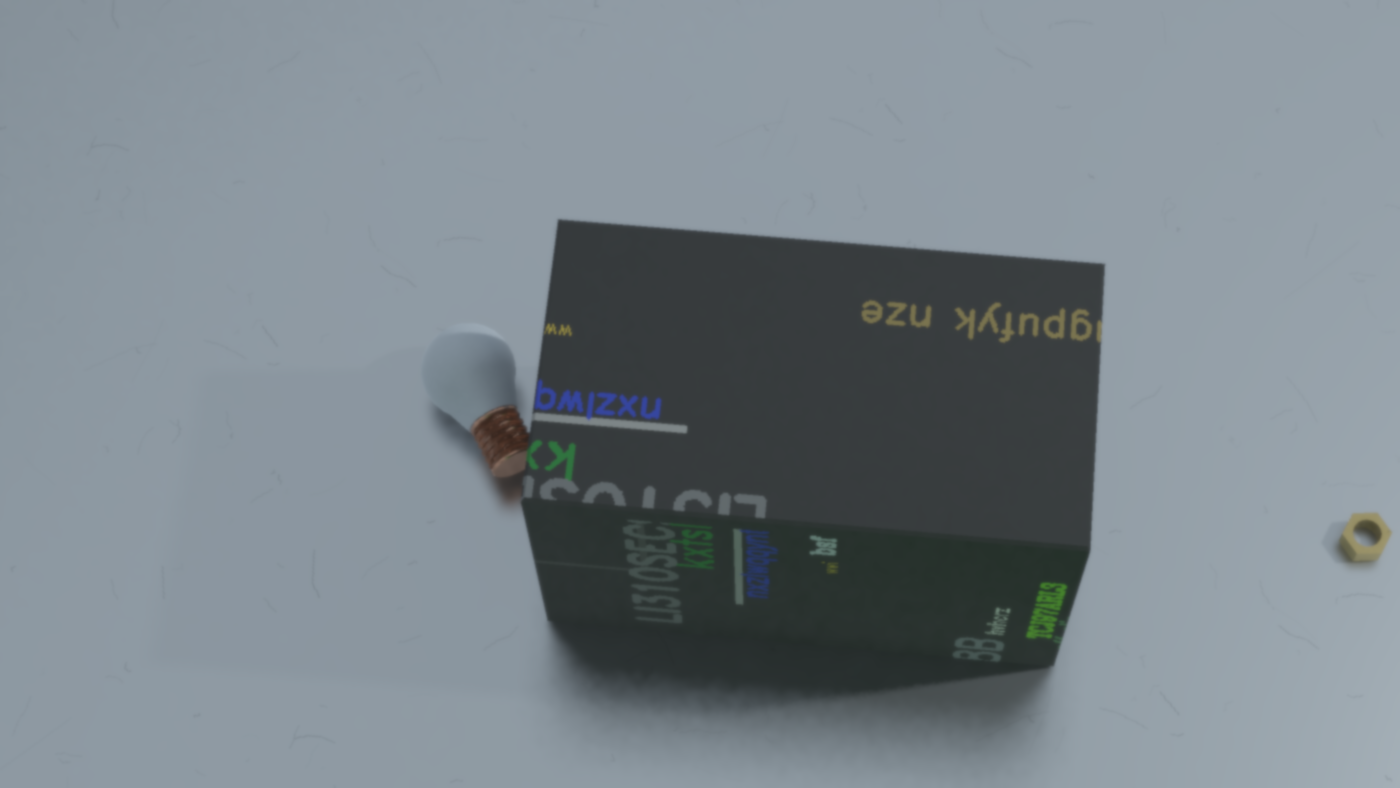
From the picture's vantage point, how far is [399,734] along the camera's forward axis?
0.63 metres

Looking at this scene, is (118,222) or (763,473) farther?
(118,222)

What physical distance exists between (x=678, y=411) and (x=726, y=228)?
0.11 metres

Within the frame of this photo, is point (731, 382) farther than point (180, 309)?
No

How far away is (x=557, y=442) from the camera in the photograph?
56.9cm

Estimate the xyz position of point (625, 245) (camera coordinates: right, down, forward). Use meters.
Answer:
(-0.015, -0.030, 0.585)

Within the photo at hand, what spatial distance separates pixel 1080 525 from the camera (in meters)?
0.56

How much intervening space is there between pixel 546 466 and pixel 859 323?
70 millimetres

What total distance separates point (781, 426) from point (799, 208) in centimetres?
11.7

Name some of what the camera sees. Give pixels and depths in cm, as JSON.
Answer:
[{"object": "bulb", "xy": [478, 391], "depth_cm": 63.8}, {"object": "box", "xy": [814, 441], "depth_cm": 56.8}]

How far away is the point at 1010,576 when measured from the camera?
1.893ft

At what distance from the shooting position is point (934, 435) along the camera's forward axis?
0.57 m

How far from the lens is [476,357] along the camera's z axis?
25.14 inches

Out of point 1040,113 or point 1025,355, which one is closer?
point 1025,355

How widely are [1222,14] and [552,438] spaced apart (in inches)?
8.75

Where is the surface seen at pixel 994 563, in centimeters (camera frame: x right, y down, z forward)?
(5.9, 3.4, 57.1)

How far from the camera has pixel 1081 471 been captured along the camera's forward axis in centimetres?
56.4

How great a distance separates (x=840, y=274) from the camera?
582mm
